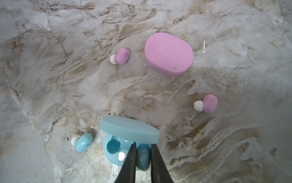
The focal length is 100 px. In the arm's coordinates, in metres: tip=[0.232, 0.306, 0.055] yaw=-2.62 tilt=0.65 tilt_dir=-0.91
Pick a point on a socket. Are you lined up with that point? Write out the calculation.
Socket: at (112, 146)
Where the gripper would land if it went straight down: (142, 148)
Offset right in the image ≈ -0.036 m
Offset up in the image ≈ -0.005 m
Image right, in the arm's axes = (cos(yaw), sin(yaw)) = (cos(-2.62), sin(-2.62)) = (-0.867, -0.498)
Image up, in the arm's axes = (-sin(yaw), cos(yaw)) = (0.498, -0.867)
Move = offset right × image right + offset up × image up = -0.036 × (-0.867, -0.498) + (-0.005) × (0.498, -0.867) = (0.029, 0.022) m
Target = tip + move = (0.232, 0.306) + (0.029, 0.022) = (0.261, 0.328) m
Length of the move = √(0.029² + 0.022²) = 0.036 m
Lined up (within 0.02 m)? 0.036 ≥ 0.02, so no
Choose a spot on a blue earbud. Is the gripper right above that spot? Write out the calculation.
Blue earbud: at (143, 158)
Where the gripper would land if it went straight down: (142, 148)
Offset right in the image ≈ 0.002 m
Offset up in the image ≈ -0.003 m
Image right, in the arm's axes = (cos(yaw), sin(yaw)) = (cos(-2.62), sin(-2.62)) = (-0.867, -0.498)
Image up, in the arm's axes = (-sin(yaw), cos(yaw)) = (0.498, -0.867)
Move = offset right × image right + offset up × image up = 0.002 × (-0.867, -0.498) + (-0.003) × (0.498, -0.867) = (-0.003, 0.002) m
Target = tip + move = (0.232, 0.306) + (-0.003, 0.002) = (0.229, 0.308) m
Length of the move = √((-0.003)² + 0.002²) = 0.004 m
Lined up (within 0.02 m)? 0.004 < 0.02, so yes
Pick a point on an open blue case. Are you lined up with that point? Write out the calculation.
Open blue case: at (109, 158)
Where the gripper would land if it went straight down: (142, 148)
Offset right in the image ≈ -0.039 m
Offset up in the image ≈ -0.017 m
Image right, in the arm's axes = (cos(yaw), sin(yaw)) = (cos(-2.62), sin(-2.62)) = (-0.867, -0.498)
Image up, in the arm's axes = (-sin(yaw), cos(yaw)) = (0.498, -0.867)
Move = offset right × image right + offset up × image up = -0.039 × (-0.867, -0.498) + (-0.017) × (0.498, -0.867) = (0.025, 0.034) m
Target = tip + move = (0.232, 0.306) + (0.025, 0.034) = (0.257, 0.340) m
Length of the move = √(0.025² + 0.034²) = 0.042 m
Lined up (within 0.02 m)? 0.042 ≥ 0.02, so no
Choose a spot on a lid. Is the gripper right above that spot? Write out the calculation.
Lid: at (129, 130)
Where the gripper would land if it went straight down: (142, 148)
Offset right in the image ≈ -0.009 m
Offset up in the image ≈ 0.018 m
Image right, in the arm's axes = (cos(yaw), sin(yaw)) = (cos(-2.62), sin(-2.62)) = (-0.867, -0.498)
Image up, in the arm's axes = (-sin(yaw), cos(yaw)) = (0.498, -0.867)
Move = offset right × image right + offset up × image up = -0.009 × (-0.867, -0.498) + 0.018 × (0.498, -0.867) = (0.017, -0.011) m
Target = tip + move = (0.232, 0.306) + (0.017, -0.011) = (0.249, 0.295) m
Length of the move = √(0.017² + (-0.011)²) = 0.02025 m
Lined up (within 0.02 m)? 0.02025 ≥ 0.02, so no
